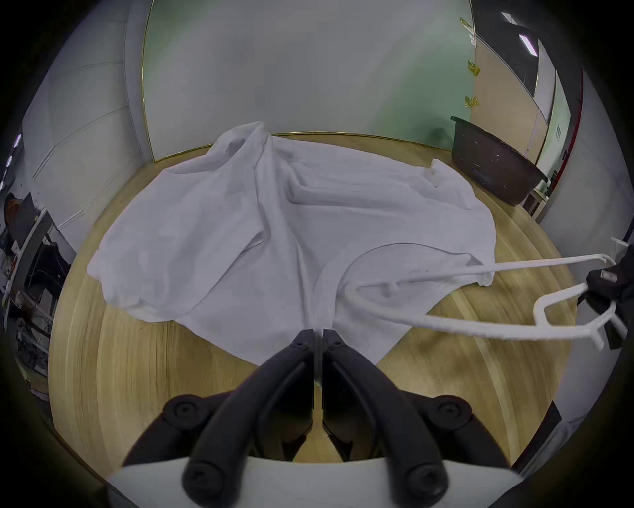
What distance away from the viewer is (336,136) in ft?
1.507

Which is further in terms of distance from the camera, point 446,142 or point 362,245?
point 446,142

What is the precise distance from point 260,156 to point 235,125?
0.939 feet

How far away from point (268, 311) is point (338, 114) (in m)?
0.530

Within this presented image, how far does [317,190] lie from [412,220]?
0.422 feet

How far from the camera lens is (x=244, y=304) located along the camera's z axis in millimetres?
147

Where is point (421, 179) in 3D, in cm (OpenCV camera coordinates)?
(16.9, -12.3, 26.1)

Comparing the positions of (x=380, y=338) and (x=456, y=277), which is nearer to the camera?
(x=380, y=338)

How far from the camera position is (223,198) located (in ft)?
0.596

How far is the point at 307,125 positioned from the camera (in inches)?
17.00

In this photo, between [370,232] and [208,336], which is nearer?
[208,336]

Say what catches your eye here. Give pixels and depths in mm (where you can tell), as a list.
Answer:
- dark grey basin (490,167)
- white plastic hanger (428,322)
- white T-shirt (274,223): 179 mm

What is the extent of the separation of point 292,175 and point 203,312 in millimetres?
182

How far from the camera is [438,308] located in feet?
0.537

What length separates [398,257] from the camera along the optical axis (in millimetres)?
187

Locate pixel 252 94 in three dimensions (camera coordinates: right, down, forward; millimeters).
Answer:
(-161, -394, 333)

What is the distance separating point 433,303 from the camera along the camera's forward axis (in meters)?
0.164

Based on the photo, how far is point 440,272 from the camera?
0.178 meters
